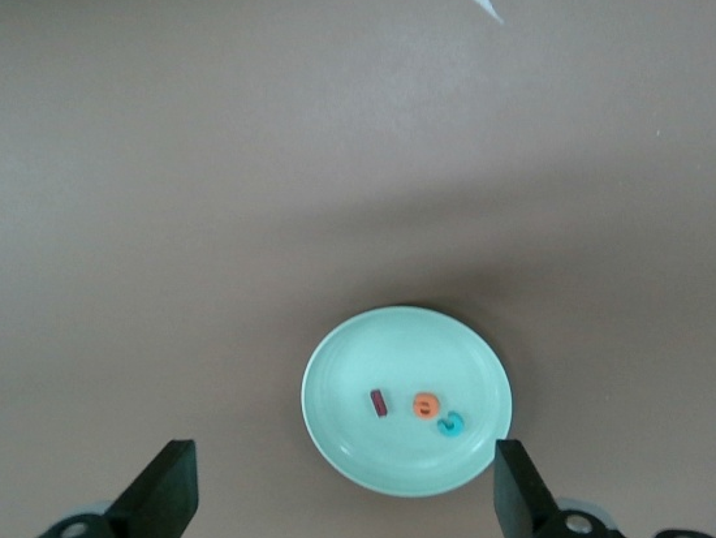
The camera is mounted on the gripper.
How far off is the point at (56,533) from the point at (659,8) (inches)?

18.8in

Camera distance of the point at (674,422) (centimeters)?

46.5cm

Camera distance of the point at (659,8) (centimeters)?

37.8cm

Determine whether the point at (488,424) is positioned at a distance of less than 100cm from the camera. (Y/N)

Y

